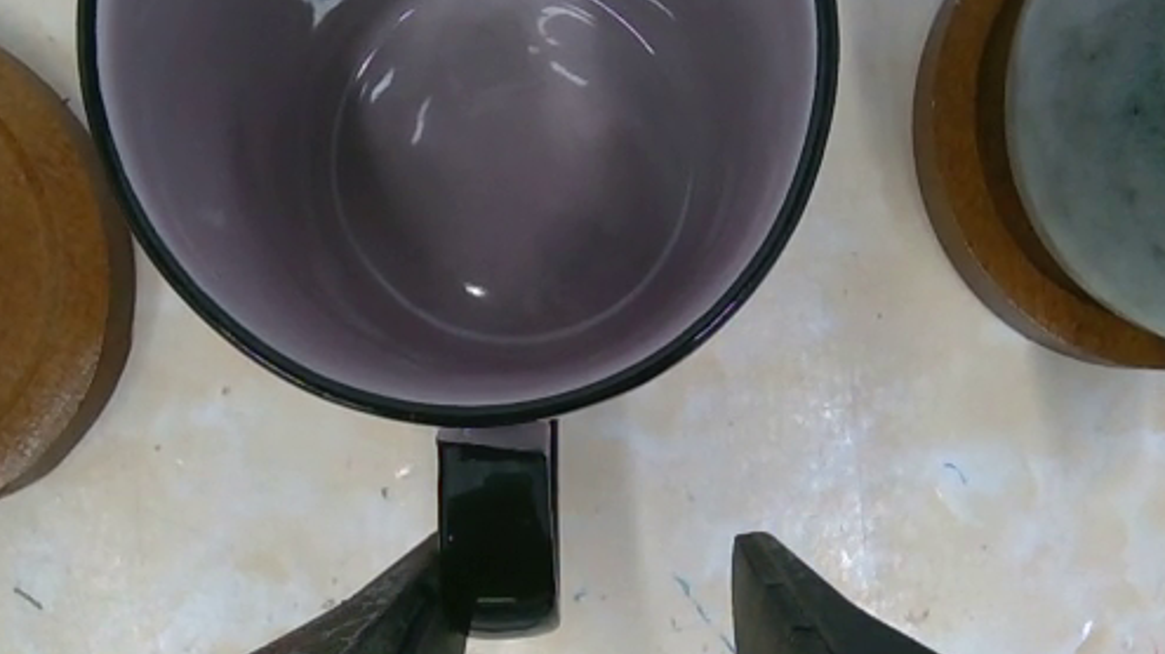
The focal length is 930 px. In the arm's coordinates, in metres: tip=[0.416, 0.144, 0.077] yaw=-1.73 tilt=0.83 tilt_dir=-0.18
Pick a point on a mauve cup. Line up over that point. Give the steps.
Mauve cup: at (462, 128)
Spot straight below the gripper: (602, 508)
Gap right in the image ≈ -0.029 m
Gap up in the image ≈ 0.079 m
Image right, in the arm's axes = (cos(yaw), sin(yaw)) = (cos(-1.73), sin(-1.73)) = (-0.159, -0.987)
Image up, in the arm's axes = (-sin(yaw), cos(yaw)) = (0.987, -0.159)
Move = gap right · image right + gap up · image up = -0.029 · (-0.159, -0.987) + 0.079 · (0.987, -0.159) = (0.083, 0.016) m
Target = tip + move = (0.416, 0.144) + (0.083, 0.016) = (0.499, 0.160) m
Length of the move = √(0.083² + 0.016²) = 0.085 m
Lined up before the move (within 0.02 m)? 0.085 ≥ 0.02, so no
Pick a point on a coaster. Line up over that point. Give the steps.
Coaster: at (1, 234)
Spot straight below the gripper: (602, 508)
Gap right in the image ≈ -0.123 m
Gap up in the image ≈ 0.057 m
Image right, in the arm's axes = (cos(yaw), sin(yaw)) = (cos(-1.73), sin(-1.73)) = (-0.159, -0.987)
Image up, in the arm's axes = (-sin(yaw), cos(yaw)) = (0.987, -0.159)
Move = gap right · image right + gap up · image up = -0.123 · (-0.159, -0.987) + 0.057 · (0.987, -0.159) = (0.076, 0.112) m
Target = tip + move = (0.416, 0.144) + (0.076, 0.112) = (0.492, 0.256) m
Length of the move = √(0.076² + 0.112²) = 0.135 m
Lined up before the move (within 0.02 m)? 0.135 ≥ 0.02, so no
